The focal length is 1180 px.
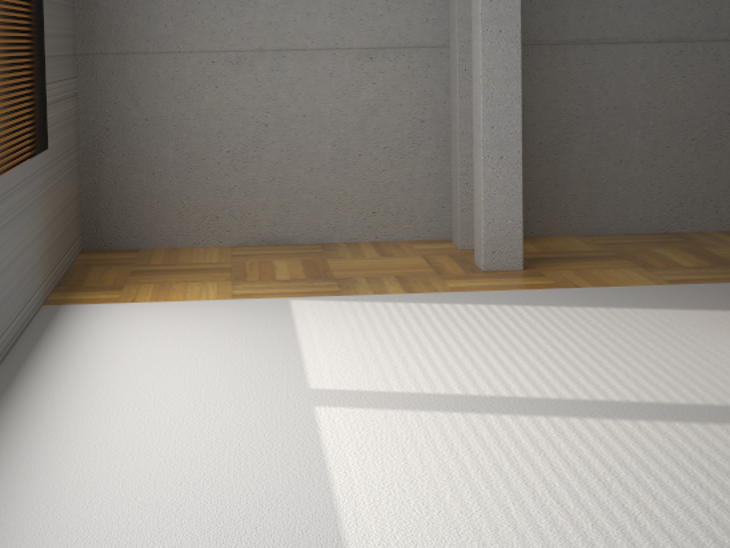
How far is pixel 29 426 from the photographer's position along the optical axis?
358 cm

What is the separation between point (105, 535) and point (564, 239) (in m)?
4.32

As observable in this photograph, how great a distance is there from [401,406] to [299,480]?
684 millimetres

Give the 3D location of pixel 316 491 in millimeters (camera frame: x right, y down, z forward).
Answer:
(-126, 543, 3075)

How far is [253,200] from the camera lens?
21.6 ft

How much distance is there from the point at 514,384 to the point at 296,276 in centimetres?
199

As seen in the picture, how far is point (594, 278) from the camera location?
222 inches

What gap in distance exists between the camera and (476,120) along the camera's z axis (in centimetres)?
579

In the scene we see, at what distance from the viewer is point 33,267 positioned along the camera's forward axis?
4.94 m

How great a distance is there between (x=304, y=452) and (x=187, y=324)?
1.59 metres

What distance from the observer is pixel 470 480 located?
3.14m

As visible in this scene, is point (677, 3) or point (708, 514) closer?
point (708, 514)

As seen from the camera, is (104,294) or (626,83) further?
(626,83)

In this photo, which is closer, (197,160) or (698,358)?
(698,358)

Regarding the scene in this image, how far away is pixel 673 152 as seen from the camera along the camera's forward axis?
6.79m

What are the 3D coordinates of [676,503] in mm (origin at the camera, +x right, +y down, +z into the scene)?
(750, 546, 2999)

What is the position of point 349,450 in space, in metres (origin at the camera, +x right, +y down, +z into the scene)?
(-0.05, 0.48, 3.37)

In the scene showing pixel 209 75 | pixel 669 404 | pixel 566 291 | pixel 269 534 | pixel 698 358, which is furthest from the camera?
pixel 209 75

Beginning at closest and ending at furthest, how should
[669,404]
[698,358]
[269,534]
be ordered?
[269,534], [669,404], [698,358]

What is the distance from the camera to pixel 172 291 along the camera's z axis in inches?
214

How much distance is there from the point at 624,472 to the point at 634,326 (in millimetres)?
1612

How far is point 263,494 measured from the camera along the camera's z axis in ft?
10.0

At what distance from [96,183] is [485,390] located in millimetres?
3275
